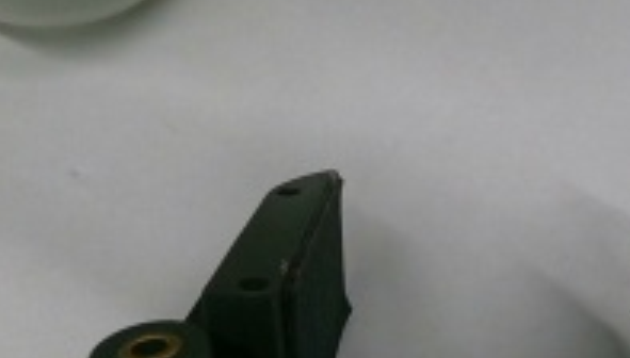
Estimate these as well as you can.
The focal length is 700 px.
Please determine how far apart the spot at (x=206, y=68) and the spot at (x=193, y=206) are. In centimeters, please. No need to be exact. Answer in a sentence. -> The straight-line distance between the spot at (x=206, y=68) and the spot at (x=193, y=206) is 3 centimeters.
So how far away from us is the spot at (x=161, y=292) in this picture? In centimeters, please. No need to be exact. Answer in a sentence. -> The depth of the spot at (x=161, y=292) is 11 centimeters.
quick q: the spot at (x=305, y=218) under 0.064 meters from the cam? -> No.
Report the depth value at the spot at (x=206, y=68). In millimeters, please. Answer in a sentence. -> Seen from the camera, the spot at (x=206, y=68) lies at a depth of 136 millimeters.
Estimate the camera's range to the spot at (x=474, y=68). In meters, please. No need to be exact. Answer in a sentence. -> The range from the camera to the spot at (x=474, y=68) is 0.14 meters.
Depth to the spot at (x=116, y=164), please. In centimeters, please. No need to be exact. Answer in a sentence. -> The spot at (x=116, y=164) appears at a camera distance of 12 centimeters.
